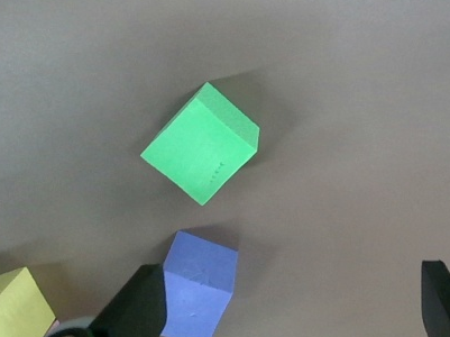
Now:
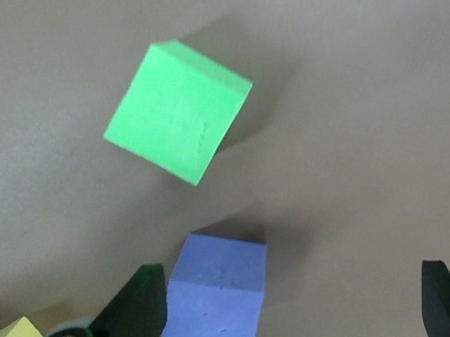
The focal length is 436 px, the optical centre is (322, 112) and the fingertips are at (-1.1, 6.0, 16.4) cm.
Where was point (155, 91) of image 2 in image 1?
[189, 130]
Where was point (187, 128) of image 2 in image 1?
[207, 163]
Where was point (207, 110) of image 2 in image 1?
[225, 153]
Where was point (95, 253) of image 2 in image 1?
[98, 230]
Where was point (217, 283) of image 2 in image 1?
[198, 280]
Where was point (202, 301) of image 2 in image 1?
[183, 291]
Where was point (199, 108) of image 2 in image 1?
[219, 150]
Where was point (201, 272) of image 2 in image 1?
[186, 267]
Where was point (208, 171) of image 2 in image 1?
[213, 197]
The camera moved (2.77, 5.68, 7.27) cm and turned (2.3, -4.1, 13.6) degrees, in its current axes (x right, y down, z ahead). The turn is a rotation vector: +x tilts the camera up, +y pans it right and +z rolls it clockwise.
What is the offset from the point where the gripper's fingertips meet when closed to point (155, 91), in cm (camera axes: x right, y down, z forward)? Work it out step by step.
Same point in image 1: (189, 130)
Lens distortion: small
With the camera's turn undone = (189, 130) rotated by (-2.3, 4.1, -13.6) degrees = (232, 174)
Parallax in y = 174 - 91 = 83 px
Pixels from centre = 174 - 112 = 62 px
Depth = (focal length · move down - pixels from centre · move ahead) / parallax = (436 · 5.68 - 62 · 7.27) / 83 = (2476.48 - 450.74) / 83 = 2025.74 / 83 = 24.4 cm
Right of the camera = (x - centre x) · depth / focal length = (155 - 322) · 24.4 / 436 = -9.3 cm
Down from the camera = (y - centre y) · depth / focal length = (91 - 112) · 24.4 / 436 = -1.2 cm
From the fingertips = (right, down, depth) - fingertips = (-9.3, -1.2, 24.4) - (-1.1, 6.0, 16.4) = (-8.2, -7.2, 8.0) cm
Would closing now pinch that exact spot? no
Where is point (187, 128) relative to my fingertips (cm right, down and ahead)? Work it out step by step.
Same point in image 1: (207, 163)
Lens distortion: small
With the camera's turn undone = (207, 163) rotated by (-2.3, 4.1, -13.6) degrees = (256, 202)
Parallax in y = 202 - 128 = 74 px
Pixels from centre = 202 - 112 = 90 px
Depth = (focal length · move down - pixels from centre · move ahead) / parallax = (436 · 5.68 - 90 · 7.27) / 74 = (2476.48 - 654.3) / 74 = 1822.18 / 74 = 24.6 cm
Right of the camera = (x - centre x) · depth / focal length = (187 - 322) · 24.6 / 436 = -7.6 cm
Down from the camera = (y - centre y) · depth / focal length = (128 - 112) · 24.6 / 436 = 0.9 cm
From the fingertips = (right, down, depth) - fingertips = (-7.6, 0.9, 24.6) - (-1.1, 6.0, 16.4) = (-6.5, -5.1, 8.2) cm
Would closing now pinch that exact spot? no
